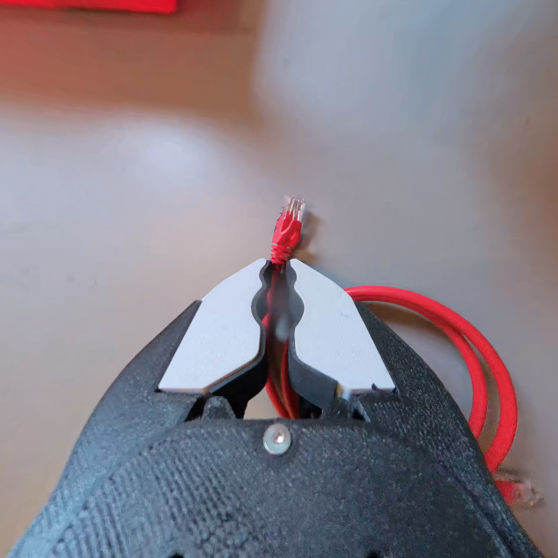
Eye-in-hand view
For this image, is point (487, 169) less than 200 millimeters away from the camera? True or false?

True.

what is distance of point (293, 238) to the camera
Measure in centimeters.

Roughly 14 centimeters from the viewpoint.

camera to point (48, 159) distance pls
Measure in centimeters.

17 centimeters or so.

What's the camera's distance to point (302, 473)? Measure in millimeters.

I'd say 45 millimeters.

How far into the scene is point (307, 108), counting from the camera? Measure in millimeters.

Its depth is about 141 millimeters.

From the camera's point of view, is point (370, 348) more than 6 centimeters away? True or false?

True.

